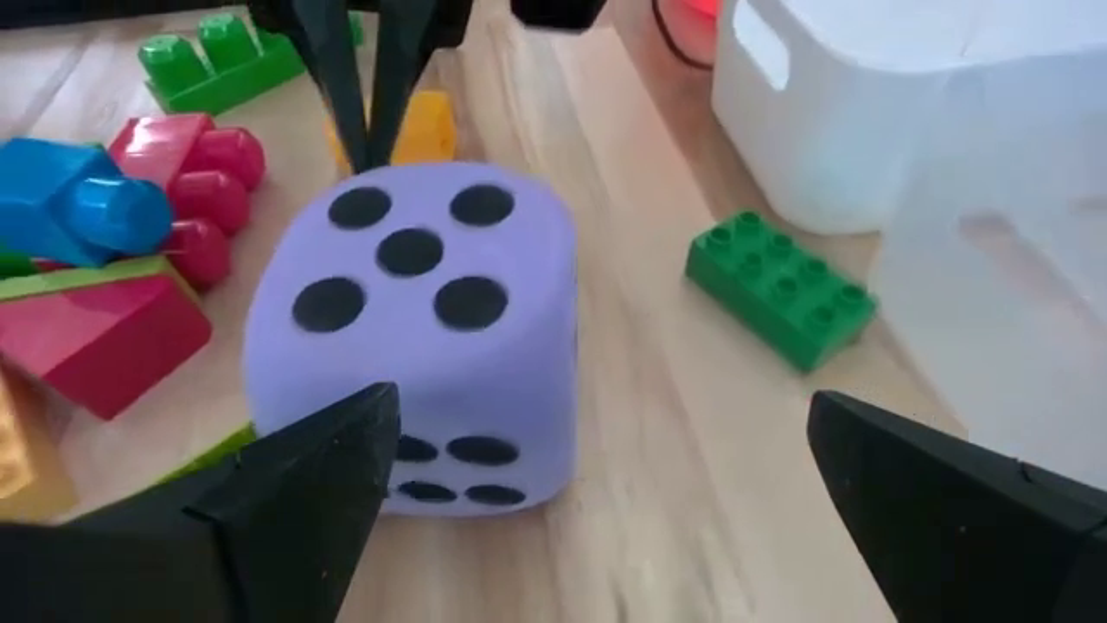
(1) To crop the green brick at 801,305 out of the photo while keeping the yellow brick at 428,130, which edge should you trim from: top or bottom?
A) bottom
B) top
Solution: A)
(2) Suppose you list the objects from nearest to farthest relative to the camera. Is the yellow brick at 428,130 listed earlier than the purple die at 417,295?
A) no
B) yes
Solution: A)
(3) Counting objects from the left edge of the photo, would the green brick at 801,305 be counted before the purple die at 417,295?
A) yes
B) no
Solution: B)
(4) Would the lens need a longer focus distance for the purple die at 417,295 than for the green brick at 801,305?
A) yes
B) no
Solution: B)
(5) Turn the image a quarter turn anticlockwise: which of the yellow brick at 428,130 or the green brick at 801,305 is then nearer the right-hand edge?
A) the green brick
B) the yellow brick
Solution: A)
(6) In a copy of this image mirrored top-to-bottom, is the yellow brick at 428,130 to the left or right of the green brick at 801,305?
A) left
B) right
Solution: A)
